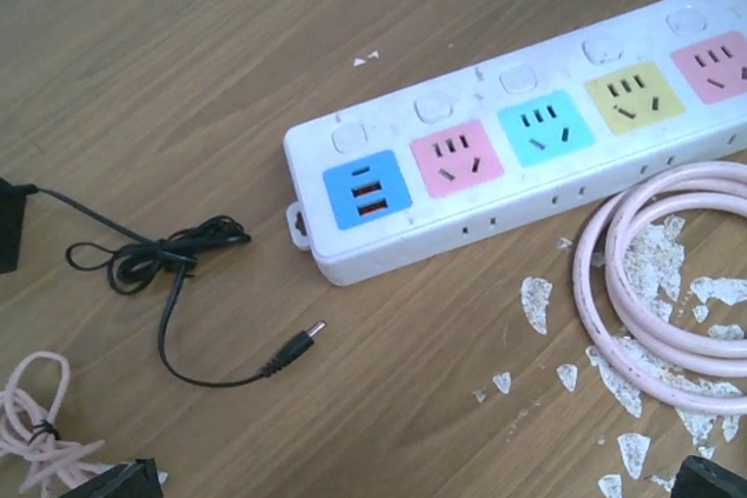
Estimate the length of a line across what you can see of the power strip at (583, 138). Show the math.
Real span ≈ 8.0 cm
Edge pixels: (550, 40), (603, 196)
Span in the image = sqrt((603 - 550)^2 + (196 - 40)^2) = 165 px
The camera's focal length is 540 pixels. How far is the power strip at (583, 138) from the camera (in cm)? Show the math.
Distance from the camera = focal length * real span / span in the image = 540 * 8.0 / 165 = 26.2 cm
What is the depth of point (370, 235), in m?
0.232
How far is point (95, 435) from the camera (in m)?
0.247
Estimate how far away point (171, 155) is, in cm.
30.3
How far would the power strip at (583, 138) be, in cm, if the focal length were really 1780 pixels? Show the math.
Distance from the camera = focal length * real span / span in the image = 1780 * 8.0 / 165 = 86.3 cm
